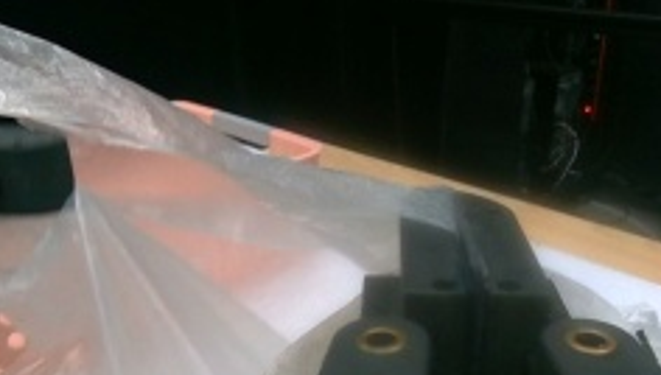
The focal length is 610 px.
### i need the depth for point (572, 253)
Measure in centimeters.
45.1 centimeters.

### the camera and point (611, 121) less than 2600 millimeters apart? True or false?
True.

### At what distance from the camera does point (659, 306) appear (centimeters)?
35.5 centimeters.

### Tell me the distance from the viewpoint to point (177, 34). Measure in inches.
52.1 inches.

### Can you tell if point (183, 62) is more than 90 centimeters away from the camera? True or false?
True.

